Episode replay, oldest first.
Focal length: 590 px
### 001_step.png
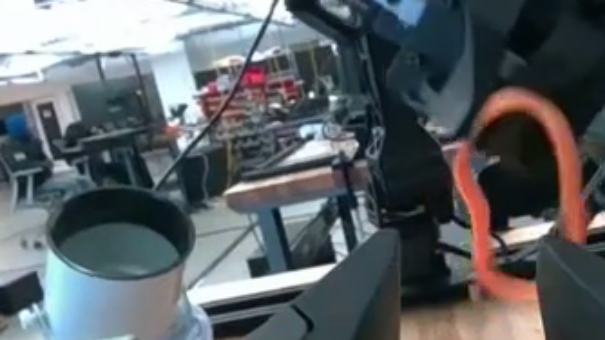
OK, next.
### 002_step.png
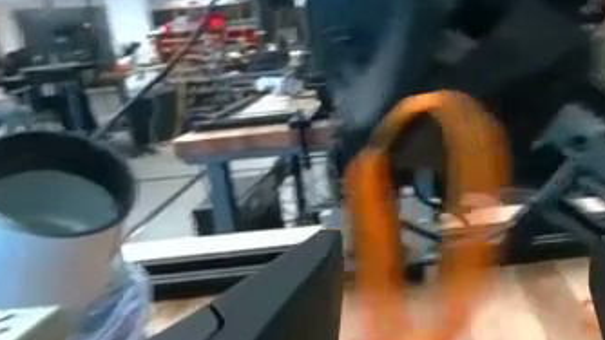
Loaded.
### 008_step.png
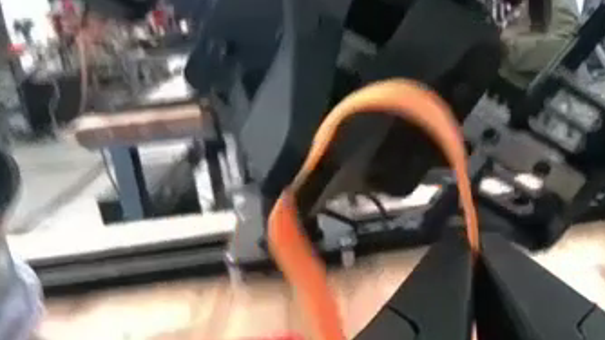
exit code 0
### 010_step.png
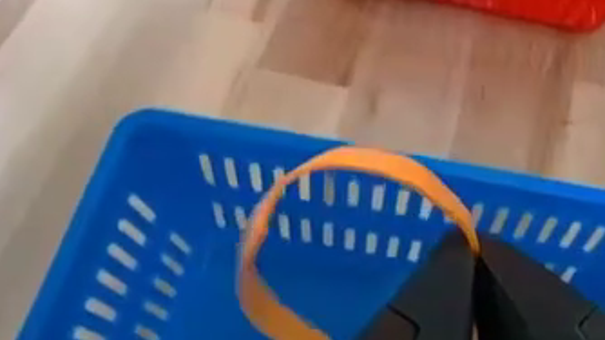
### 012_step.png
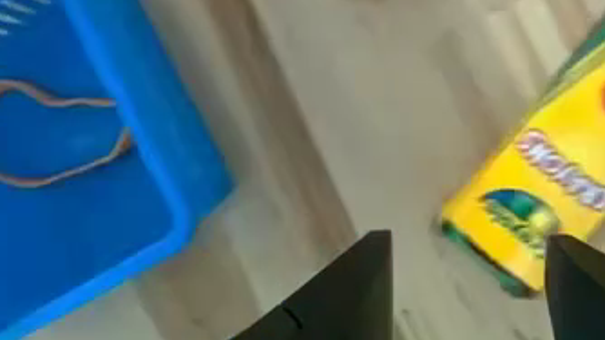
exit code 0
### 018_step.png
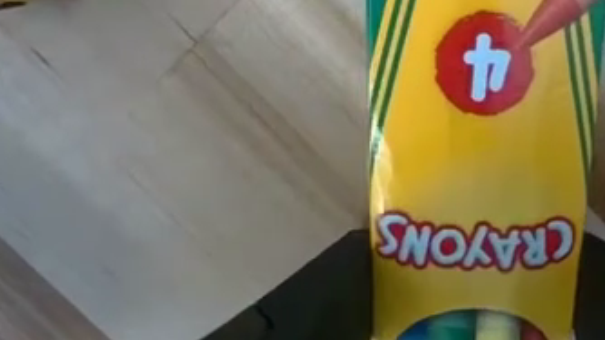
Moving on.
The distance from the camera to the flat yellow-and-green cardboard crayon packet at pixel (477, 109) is 3.1 inches.
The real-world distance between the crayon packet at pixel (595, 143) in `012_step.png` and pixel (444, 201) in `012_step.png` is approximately 2.0 inches.
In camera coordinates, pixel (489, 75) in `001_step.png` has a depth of 6.5 inches.
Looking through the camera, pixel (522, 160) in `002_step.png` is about 7.0 inches away.
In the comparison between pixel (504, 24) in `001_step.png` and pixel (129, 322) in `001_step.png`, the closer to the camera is pixel (504, 24) in `001_step.png`.
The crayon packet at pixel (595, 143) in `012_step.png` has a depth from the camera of 6.2 inches.
